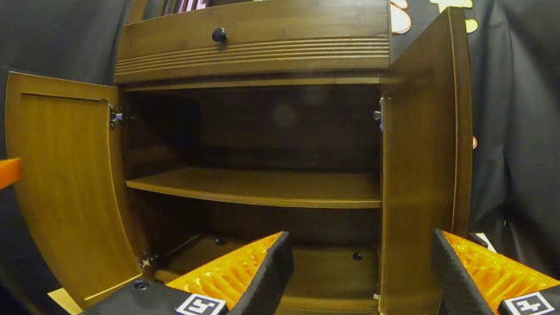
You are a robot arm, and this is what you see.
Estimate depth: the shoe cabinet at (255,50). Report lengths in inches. About 16.3 in.
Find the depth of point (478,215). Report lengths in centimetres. Roughly 95.7 cm from the viewpoint.
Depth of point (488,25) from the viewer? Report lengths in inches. Around 34.7 in.
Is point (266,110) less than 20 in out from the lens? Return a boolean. false
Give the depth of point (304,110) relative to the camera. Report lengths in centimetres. Depth: 79.9 cm.
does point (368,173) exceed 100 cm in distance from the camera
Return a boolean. false
